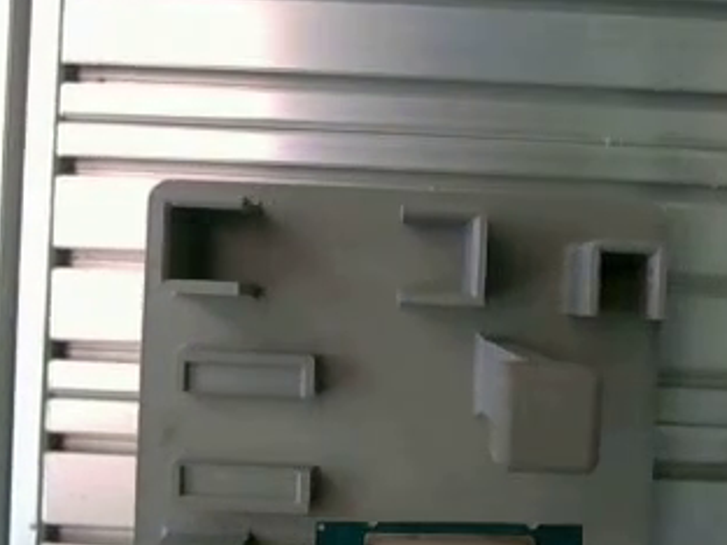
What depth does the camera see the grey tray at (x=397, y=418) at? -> Looks like 0.390 m.
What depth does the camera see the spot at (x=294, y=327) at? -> Looks like 0.392 m.
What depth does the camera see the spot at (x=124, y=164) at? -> Looks like 0.406 m.
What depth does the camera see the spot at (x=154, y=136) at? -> Looks like 0.403 m.
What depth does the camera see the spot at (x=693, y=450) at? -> Looks like 0.392 m.
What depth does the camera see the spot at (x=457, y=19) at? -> Looks like 0.398 m.
